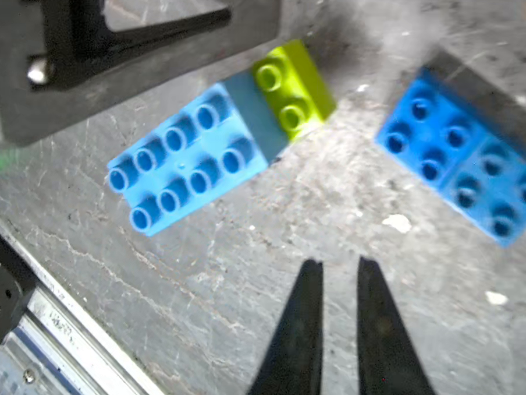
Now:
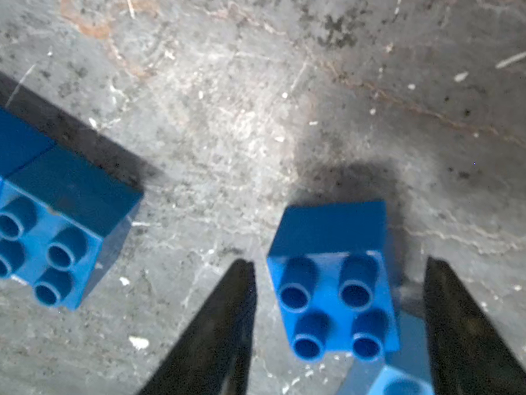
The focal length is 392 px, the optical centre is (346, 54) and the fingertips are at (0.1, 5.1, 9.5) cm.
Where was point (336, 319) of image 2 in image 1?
out of view
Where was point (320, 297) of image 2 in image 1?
out of view
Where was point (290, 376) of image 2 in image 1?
out of view
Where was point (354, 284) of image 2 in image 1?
out of view
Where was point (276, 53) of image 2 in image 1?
out of view
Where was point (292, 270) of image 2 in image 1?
out of view
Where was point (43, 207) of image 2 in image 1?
[514, 157]
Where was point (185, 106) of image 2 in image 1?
out of view
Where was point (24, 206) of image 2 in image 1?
[502, 154]
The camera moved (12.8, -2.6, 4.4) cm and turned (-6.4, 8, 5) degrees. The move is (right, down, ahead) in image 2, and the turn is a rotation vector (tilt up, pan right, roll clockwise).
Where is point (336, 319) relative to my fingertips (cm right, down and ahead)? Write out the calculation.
In image 1: out of view, so can't triangulate
Estimated depth ≈ 10.5 cm
Right of the camera ≈ -0.3 cm
Down from the camera ≈ 6.6 cm
Offset = (right, down, depth) - fingertips = (-0.3, 6.6, 10.5) - (0.1, 5.1, 9.5) = (-0.4, 1.5, 1.0) cm
Between the fingers? no
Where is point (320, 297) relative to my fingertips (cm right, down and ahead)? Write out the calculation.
In image 1: out of view, so can't triangulate
Estimated depth ≈ 10.4 cm
Right of the camera ≈ -0.7 cm
Down from the camera ≈ 6.0 cm
Offset = (right, down, depth) - fingertips = (-0.7, 6.0, 10.4) - (0.1, 5.1, 9.5) = (-0.8, 0.9, 0.9) cm
Between the fingers? maybe
